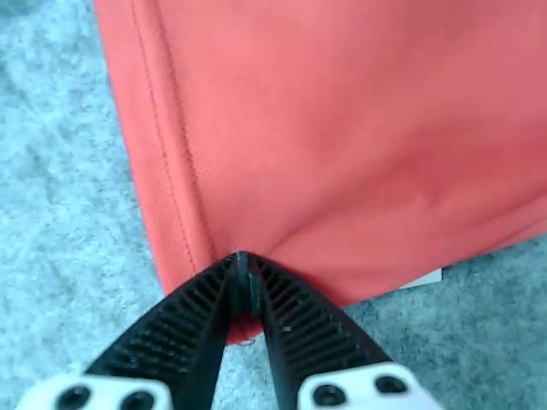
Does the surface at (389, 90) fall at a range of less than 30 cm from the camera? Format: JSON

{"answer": true}

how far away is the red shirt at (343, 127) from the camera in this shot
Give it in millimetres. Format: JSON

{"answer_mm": 121}

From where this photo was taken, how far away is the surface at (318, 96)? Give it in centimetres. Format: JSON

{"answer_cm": 12.1}

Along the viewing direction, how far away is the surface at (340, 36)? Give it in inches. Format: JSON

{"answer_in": 4.7}

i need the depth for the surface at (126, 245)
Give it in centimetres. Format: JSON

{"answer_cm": 13.0}

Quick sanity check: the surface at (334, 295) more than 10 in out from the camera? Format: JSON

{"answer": false}

